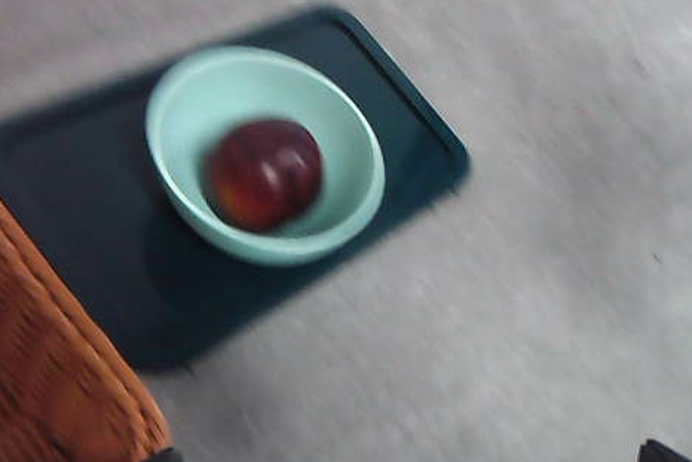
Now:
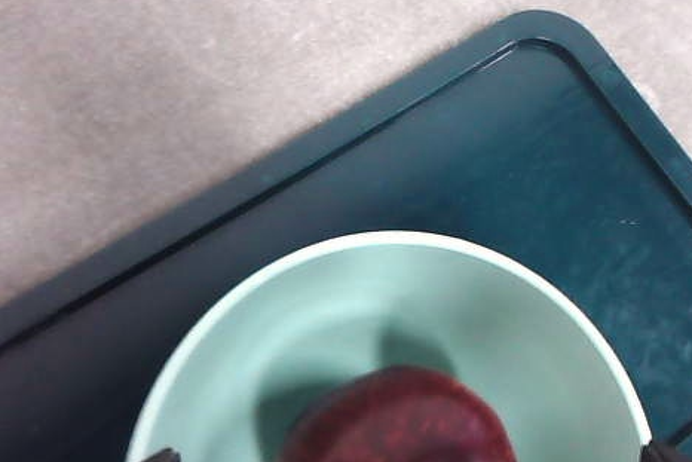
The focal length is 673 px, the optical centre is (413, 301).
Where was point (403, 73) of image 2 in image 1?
[259, 28]
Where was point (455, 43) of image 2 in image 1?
[286, 18]
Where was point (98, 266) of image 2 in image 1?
[98, 93]
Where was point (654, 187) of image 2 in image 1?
[393, 94]
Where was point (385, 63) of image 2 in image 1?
[249, 22]
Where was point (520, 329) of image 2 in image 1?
[323, 113]
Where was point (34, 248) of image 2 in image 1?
[59, 84]
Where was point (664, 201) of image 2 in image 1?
[399, 100]
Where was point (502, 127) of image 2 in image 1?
[313, 57]
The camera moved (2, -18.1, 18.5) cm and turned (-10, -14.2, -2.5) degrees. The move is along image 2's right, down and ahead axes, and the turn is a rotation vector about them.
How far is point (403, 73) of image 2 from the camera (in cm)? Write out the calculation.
Same point in image 1: (259, 28)
Lens distortion: small
With the camera's turn undone = (259, 28) rotated by (10, 14.2, 2.5) degrees = (438, -116)
Shift in y = -116 − 73 = -189 px
Pixels from centre = -116 − 301 = -417 px
Depth = (focal length × move down − pixels from centre × move ahead) / shift = (673 × (-18.1) − (-417) × 18.5) / (-189) = (-12181.3 − (-7714.5)) / (-189) = -4466.8 / (-189) = 23.6 cm
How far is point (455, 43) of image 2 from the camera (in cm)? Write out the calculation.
Same point in image 1: (286, 18)
Lens distortion: small
With the camera's turn undone = (286, 18) rotated by (10, 14.2, 2.5) degrees = (467, -130)
Shift in y = -130 − 43 = -173 px
Pixels from centre = -130 − 301 = -431 px
Depth = (focal length × move down − pixels from centre × move ahead) / shift = (673 × (-18.1) − (-431) × 18.5) / (-173) = (-12181.3 − (-7973.5)) / (-173) = -4207.8 / (-173) = 24.3 cm
